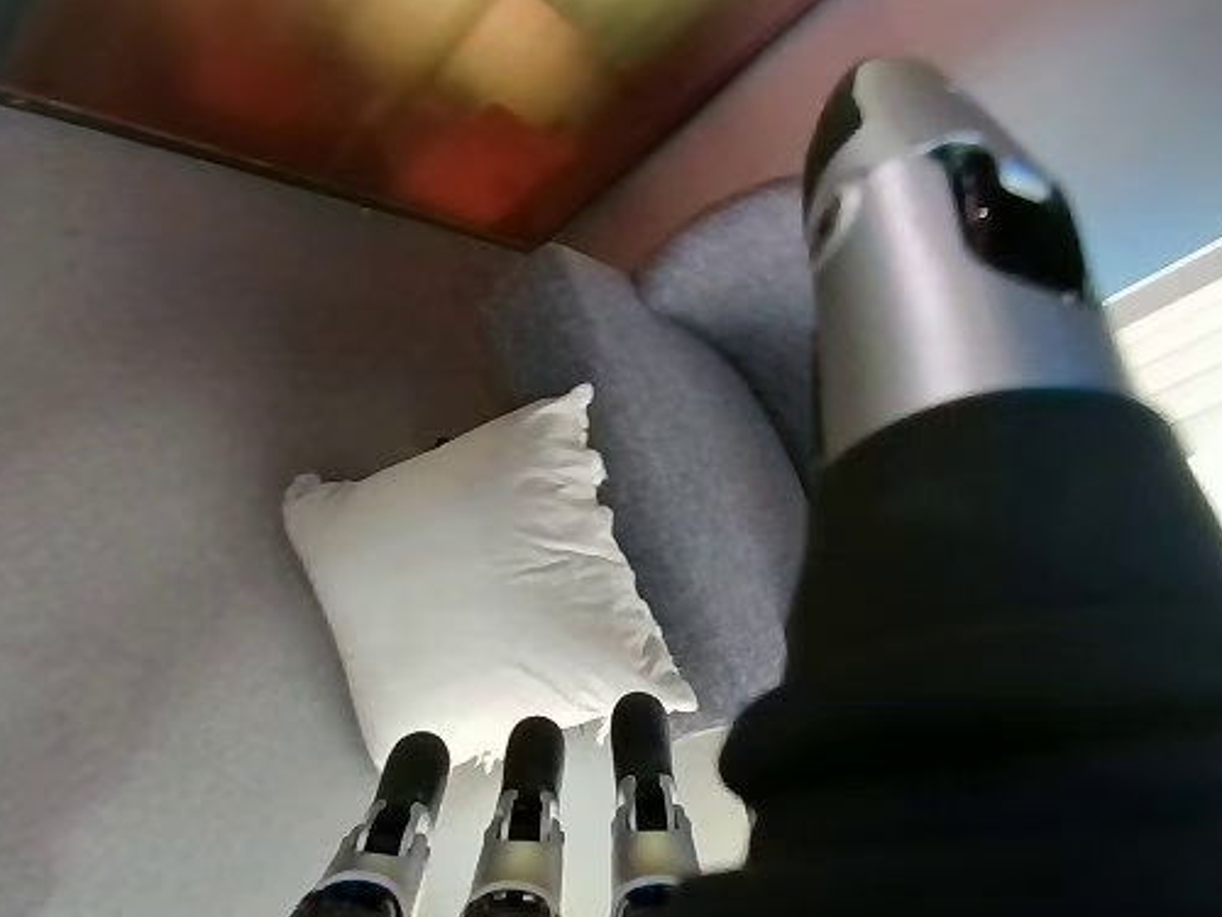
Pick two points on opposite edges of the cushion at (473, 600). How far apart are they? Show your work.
True size ≈ 33.5 cm
Opposite edges: (338, 645), (619, 552)
Apparent size = √((619 − 338)² + (645 − 552)²) = 296 px
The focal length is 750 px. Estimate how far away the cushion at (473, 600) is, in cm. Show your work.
Distance from the camera = focal length × true size ÷ apparent size = 750 × 33.5 ÷ 296 = 84.9 cm
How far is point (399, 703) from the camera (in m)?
0.831
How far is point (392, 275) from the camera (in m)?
1.311
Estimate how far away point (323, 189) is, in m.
1.259
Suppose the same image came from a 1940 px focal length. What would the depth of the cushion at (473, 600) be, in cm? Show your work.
Distance from the camera = focal length × true size ÷ apparent size = 1940 × 33.5 ÷ 296 = 219.6 cm
